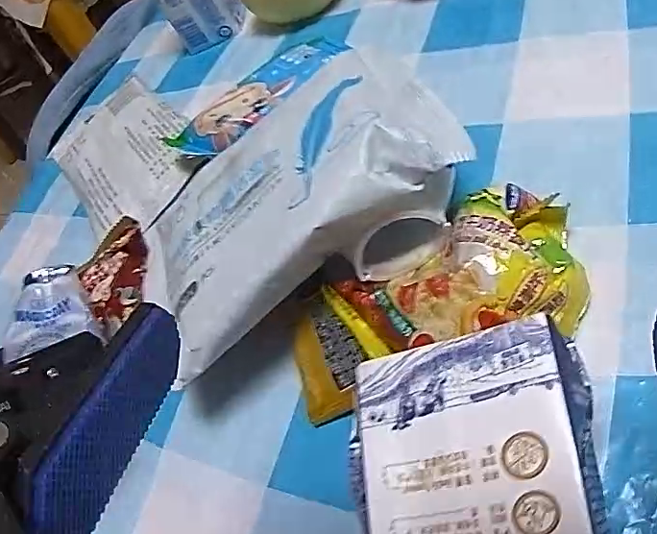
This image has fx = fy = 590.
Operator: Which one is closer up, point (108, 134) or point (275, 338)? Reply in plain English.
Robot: Point (275, 338), it seems.
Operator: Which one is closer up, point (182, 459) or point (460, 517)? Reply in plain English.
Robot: Point (460, 517), it seems.
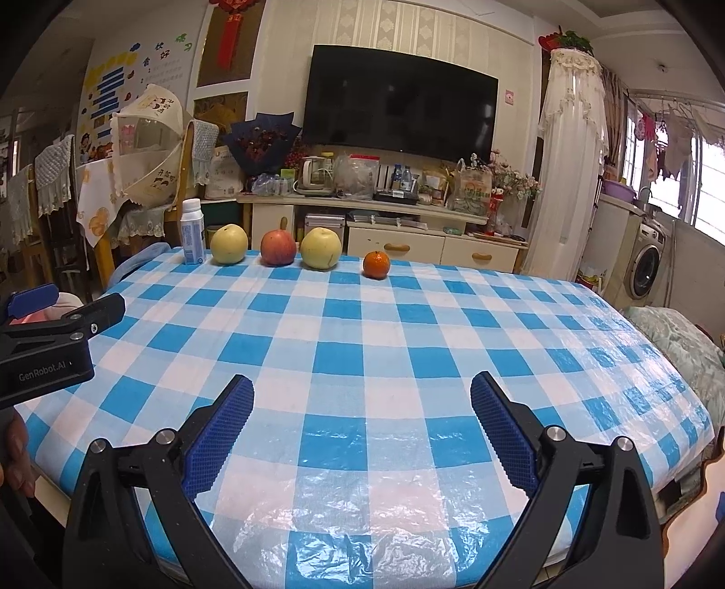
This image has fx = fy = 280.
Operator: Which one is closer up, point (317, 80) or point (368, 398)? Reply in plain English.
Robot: Point (368, 398), it seems.
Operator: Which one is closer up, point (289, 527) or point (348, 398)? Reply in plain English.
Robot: Point (289, 527), it seems.
